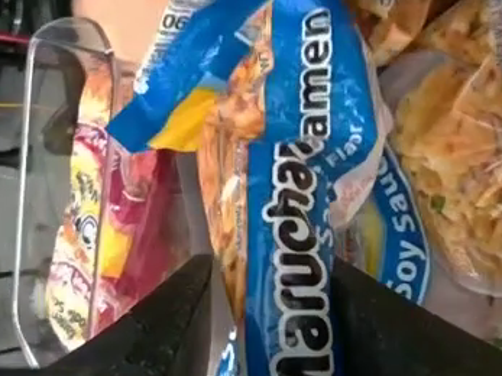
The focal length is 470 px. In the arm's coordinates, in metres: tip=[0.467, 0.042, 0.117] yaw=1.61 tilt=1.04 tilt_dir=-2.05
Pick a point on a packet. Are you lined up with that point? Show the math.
Packet: at (482, 235)
Spot straight below the gripper: (396, 262)
Gap right in the image: about 0.013 m
Gap up in the image: about 0.008 m
Image right, in the arm's axes = (cos(yaw), sin(yaw)) = (cos(1.61), sin(1.61)) = (-0.039, 0.999)
Image up, in the arm's axes = (-sin(yaw), cos(yaw)) = (-0.999, -0.039)
Move = gap right * image right + gap up * image up = 0.013 * (-0.039, 0.999) + 0.008 * (-0.999, -0.039) = (-0.008, 0.013) m
New position = tip + move = (0.467, 0.042) + (-0.008, 0.013) = (0.459, 0.055) m
Length of the move = sqrt((-0.008)^2 + 0.013^2) = 0.015 m
Lined up (within 0.02 m)? 0.015 < 0.02, so yes
